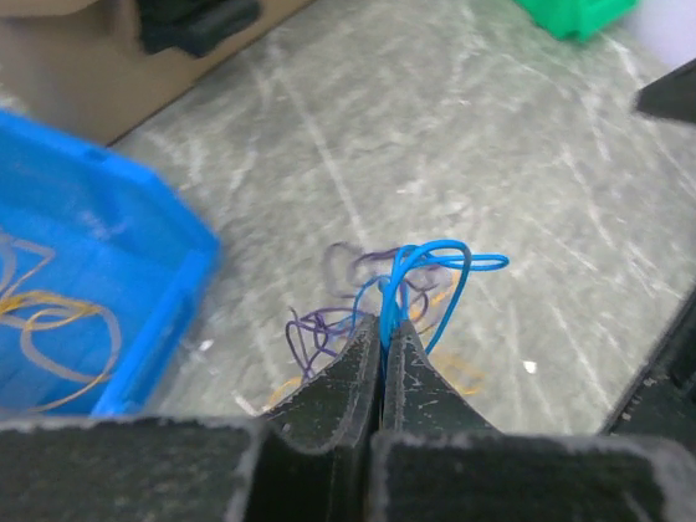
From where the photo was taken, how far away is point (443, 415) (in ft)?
0.26

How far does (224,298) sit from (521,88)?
366 millimetres

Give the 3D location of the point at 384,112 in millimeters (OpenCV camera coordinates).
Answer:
(35, -138, 501)

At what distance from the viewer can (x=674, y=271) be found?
471mm

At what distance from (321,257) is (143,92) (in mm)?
181

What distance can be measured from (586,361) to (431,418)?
39.2 centimetres

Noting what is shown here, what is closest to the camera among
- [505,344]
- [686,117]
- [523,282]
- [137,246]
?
[686,117]

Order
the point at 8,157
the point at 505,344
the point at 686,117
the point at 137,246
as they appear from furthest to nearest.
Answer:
the point at 505,344, the point at 137,246, the point at 8,157, the point at 686,117

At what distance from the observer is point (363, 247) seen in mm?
438

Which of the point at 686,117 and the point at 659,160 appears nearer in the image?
the point at 686,117

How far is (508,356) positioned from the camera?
414mm

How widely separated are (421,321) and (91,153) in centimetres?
24.8

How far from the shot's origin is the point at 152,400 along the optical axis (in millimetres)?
369

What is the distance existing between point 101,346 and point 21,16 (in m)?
0.20

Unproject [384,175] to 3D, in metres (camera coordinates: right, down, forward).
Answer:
(0.033, -0.074, 0.471)

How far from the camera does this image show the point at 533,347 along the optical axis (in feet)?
1.38

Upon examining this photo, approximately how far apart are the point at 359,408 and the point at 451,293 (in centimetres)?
35.5

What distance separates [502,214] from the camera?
1.543 ft

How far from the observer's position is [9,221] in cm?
40.2

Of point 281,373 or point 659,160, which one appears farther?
point 659,160

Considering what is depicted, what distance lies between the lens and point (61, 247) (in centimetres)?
40.0

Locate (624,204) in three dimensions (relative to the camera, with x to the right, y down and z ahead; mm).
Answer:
(271, -56, 497)

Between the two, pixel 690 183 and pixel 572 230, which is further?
pixel 690 183
